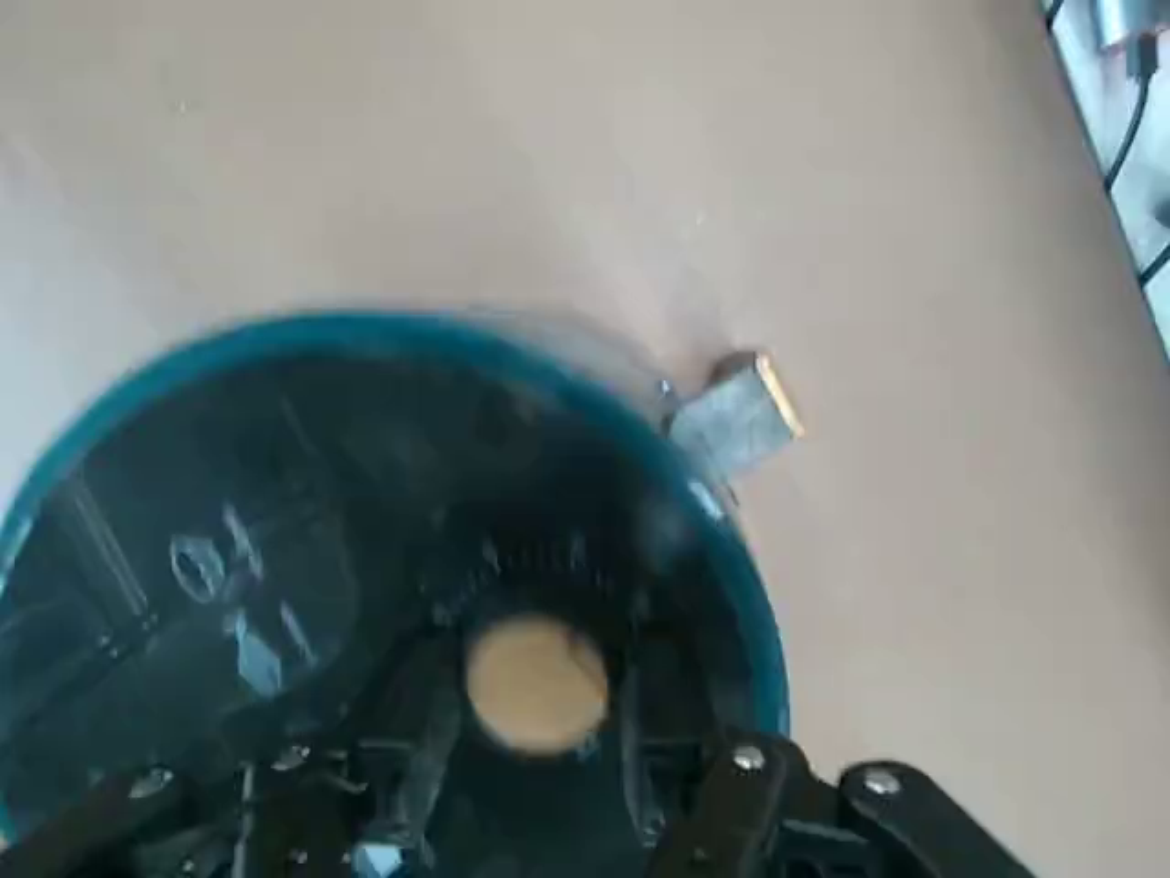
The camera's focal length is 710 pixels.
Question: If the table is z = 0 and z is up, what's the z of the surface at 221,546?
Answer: 10.3 inches

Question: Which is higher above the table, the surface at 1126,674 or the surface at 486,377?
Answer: The surface at 486,377

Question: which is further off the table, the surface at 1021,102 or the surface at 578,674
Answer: The surface at 578,674

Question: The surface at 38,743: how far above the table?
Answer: 10.3 inches

